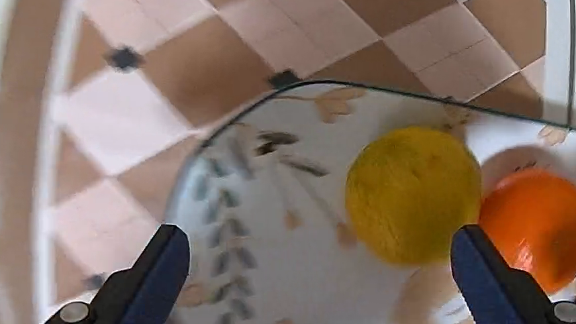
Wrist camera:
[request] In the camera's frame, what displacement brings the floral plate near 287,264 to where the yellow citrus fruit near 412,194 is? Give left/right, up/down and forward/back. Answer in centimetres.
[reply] 4.8 centimeters right, then 4.2 centimeters up, then 4.4 centimeters back.
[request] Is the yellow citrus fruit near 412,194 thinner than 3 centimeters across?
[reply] No.
